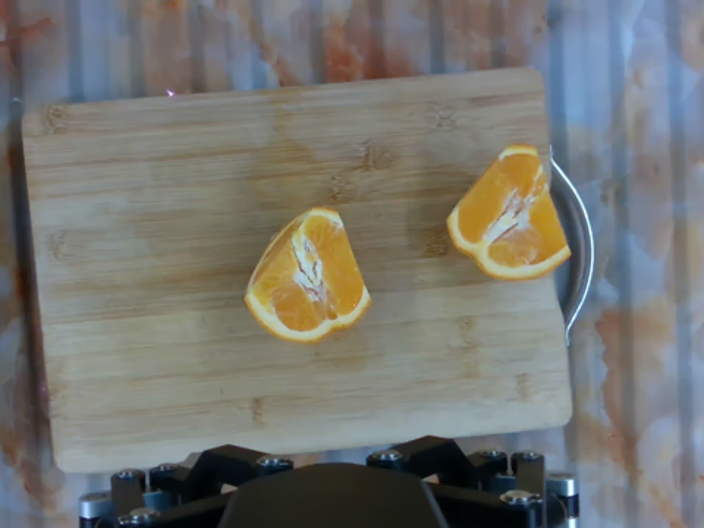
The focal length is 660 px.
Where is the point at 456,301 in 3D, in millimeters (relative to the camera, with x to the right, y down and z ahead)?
(68, 24, 432)

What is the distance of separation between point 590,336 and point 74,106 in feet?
1.22

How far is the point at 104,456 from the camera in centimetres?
42.2

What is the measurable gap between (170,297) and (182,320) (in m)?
0.02

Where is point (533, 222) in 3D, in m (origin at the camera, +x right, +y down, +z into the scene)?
(0.108, -0.025, 0.398)

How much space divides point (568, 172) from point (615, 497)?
22.4 cm

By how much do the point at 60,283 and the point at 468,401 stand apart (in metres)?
0.27

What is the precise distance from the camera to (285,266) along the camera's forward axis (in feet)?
1.27

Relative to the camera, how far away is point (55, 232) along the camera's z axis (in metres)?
0.42

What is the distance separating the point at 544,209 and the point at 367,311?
0.13 meters

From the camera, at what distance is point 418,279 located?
431mm

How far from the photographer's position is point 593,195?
456 mm

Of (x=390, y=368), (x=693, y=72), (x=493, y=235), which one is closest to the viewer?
(x=493, y=235)

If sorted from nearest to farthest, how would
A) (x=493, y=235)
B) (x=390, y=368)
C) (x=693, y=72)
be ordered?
1. (x=493, y=235)
2. (x=390, y=368)
3. (x=693, y=72)

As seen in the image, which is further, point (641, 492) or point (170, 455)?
point (641, 492)

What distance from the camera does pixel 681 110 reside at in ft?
1.50

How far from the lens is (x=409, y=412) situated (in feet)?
1.42

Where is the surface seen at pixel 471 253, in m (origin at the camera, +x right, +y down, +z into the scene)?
(0.073, -0.007, 0.407)

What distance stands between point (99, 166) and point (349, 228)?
0.543 ft

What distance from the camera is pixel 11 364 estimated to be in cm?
43.8

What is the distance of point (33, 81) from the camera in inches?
17.24

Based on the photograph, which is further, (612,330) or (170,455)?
(612,330)
